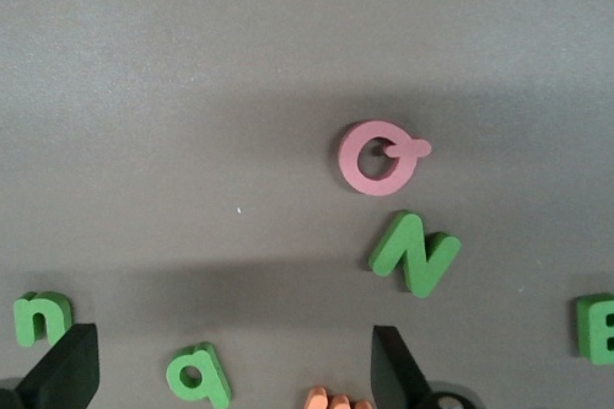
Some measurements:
Along the gripper's pointing direction, would the green letter at (610,339) lie beyond a 0.09 m advance?
Answer: nope
For the next grasp on the green letter at (610,339), shift left or shift right?
Answer: right
